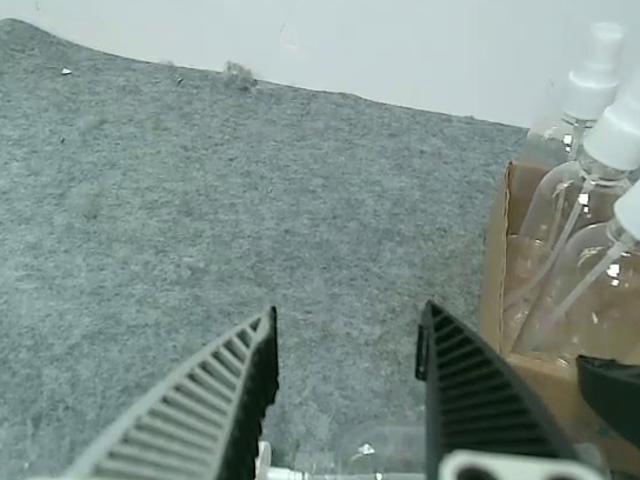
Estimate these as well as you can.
> What's the distance from my viewpoint to the spot at (590, 152)?
[A] 36.2 centimetres
[B] 21.4 centimetres
B
> the depth at the spot at (517, 454)?
[A] 37.1 centimetres
[B] 17.0 centimetres
[C] 7.8 centimetres
[D] 81.2 centimetres
C
> What distance separates the spot at (98, 79) from the camera?
[A] 117.3 centimetres
[B] 183.0 centimetres
[C] 75.2 centimetres
[D] 48.2 centimetres
D
> Between the spot at (161, 226) and the spot at (75, 453), which is nearer the lens?
[A] the spot at (161, 226)
[B] the spot at (75, 453)
B
> Figure out whether the spot at (477, 142) or the spot at (424, 213) is nearer the camera.
[A] the spot at (424, 213)
[B] the spot at (477, 142)
A
> what's the real distance the spot at (98, 79) to the spot at (590, 152)
[A] 62.9 centimetres
[B] 28.5 centimetres
[C] 93.5 centimetres
[D] 42.3 centimetres
D
